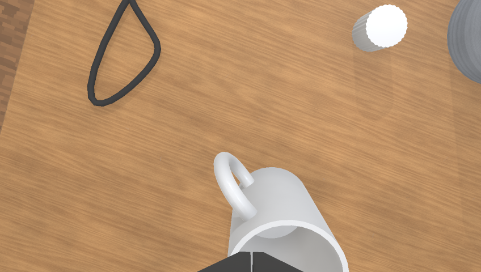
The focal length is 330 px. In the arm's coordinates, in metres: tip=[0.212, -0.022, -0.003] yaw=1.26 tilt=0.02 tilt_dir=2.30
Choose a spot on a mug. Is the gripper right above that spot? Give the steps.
Mug: at (275, 209)
Where the gripper would land: (250, 237)
Error right in the picture ≈ 0.015 m
Error up in the picture ≈ 0.009 m
Picture right, in the arm's axes = (cos(yaw), sin(yaw)) = (cos(1.26), sin(1.26)) = (0.306, 0.952)
Picture up, in the arm's axes = (-sin(yaw), cos(yaw)) = (-0.952, 0.306)
Move = error right × picture right + error up × picture up = 0.015 × (0.306, 0.952) + 0.009 × (-0.952, 0.306) = (-0.004, 0.017) m
Target = tip + move = (0.212, -0.022) + (-0.004, 0.017) = (0.208, -0.005) m
Distance to move = √((-0.004)² + 0.017²) = 0.017 m
Lined up (within 0.02 m)? 0.017 < 0.02, so yes
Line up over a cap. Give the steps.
Cap: at (380, 28)
Where the gripper would land: (250, 237)
Error right in the picture ≈ 0.092 m
Error up in the picture ≈ 0.120 m
Picture right, in the arm's axes = (cos(yaw), sin(yaw)) = (cos(1.26), sin(1.26)) = (0.306, 0.952)
Picture up, in the arm's axes = (-sin(yaw), cos(yaw)) = (-0.952, 0.306)
Move = error right × picture right + error up × picture up = 0.092 × (0.306, 0.952) + 0.120 × (-0.952, 0.306) = (-0.086, 0.124) m
Target = tip + move = (0.212, -0.022) + (-0.086, 0.124) = (0.126, 0.102) m
Distance to move = √((-0.086)² + 0.124²) = 0.151 m
Lined up already (within 0.02 m)? 0.151 ≥ 0.02, so no
